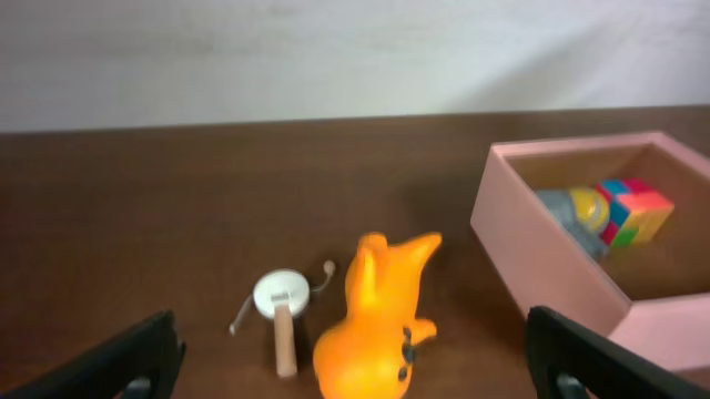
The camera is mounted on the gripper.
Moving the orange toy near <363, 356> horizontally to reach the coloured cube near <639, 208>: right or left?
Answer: right
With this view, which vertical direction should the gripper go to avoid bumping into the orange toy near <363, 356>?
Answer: up
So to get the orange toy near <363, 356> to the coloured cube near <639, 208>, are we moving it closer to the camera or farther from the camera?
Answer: farther
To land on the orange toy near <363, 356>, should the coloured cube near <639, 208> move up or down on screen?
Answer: down
